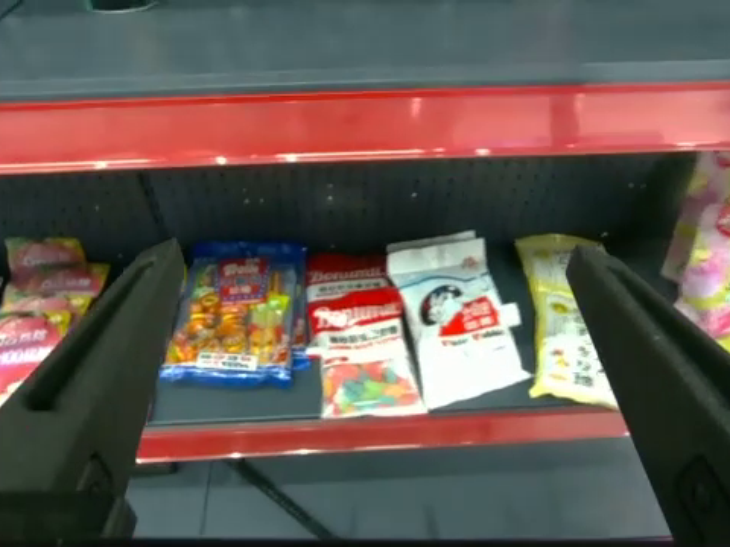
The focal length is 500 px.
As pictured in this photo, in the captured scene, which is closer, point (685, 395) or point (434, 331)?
point (685, 395)

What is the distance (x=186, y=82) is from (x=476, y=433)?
1.682ft

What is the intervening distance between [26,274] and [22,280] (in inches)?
0.43

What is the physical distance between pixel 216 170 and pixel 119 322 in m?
0.61

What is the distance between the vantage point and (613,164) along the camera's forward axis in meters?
0.72

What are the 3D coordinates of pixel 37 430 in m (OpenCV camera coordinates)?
(-0.049, 0.023, 0.071)

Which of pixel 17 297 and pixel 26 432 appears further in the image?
pixel 17 297

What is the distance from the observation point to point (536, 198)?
2.450 feet

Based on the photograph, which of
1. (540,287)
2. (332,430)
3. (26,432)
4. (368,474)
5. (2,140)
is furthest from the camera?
(368,474)

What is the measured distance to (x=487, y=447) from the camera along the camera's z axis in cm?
97.5

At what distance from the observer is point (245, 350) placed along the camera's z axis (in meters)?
0.61

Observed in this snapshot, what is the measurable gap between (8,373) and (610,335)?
0.70 metres

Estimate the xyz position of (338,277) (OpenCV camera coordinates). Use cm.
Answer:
(-4.0, 0.7, 72.0)

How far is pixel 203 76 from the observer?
0.966 ft

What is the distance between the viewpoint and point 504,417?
602mm

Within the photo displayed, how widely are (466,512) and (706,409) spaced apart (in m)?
0.93

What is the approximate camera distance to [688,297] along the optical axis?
63.6 cm

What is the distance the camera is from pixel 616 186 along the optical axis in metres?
0.74

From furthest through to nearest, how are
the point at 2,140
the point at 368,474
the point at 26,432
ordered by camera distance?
the point at 368,474
the point at 2,140
the point at 26,432

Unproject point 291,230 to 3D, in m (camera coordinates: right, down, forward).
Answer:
(-0.113, -0.064, 0.747)

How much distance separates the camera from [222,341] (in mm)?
622

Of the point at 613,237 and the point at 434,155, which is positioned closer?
the point at 434,155

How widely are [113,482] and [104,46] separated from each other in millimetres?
343
